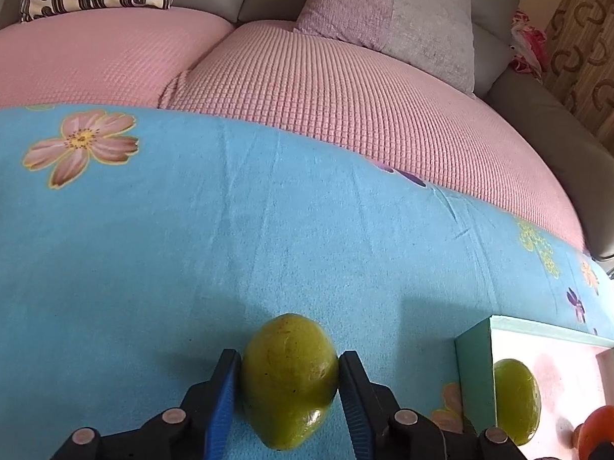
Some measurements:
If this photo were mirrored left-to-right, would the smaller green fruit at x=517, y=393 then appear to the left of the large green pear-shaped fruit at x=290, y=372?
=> Yes.
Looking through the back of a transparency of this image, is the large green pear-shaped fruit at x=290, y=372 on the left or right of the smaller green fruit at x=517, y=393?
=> Right.
